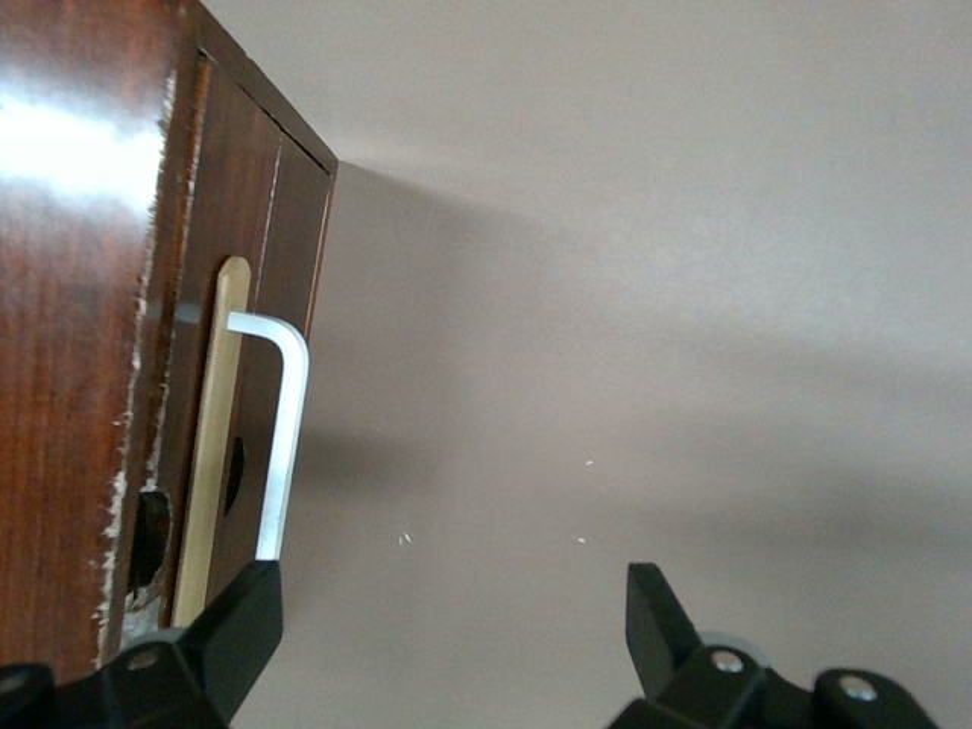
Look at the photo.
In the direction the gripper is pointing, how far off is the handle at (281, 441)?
roughly 3.0 in
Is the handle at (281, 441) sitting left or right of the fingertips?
left
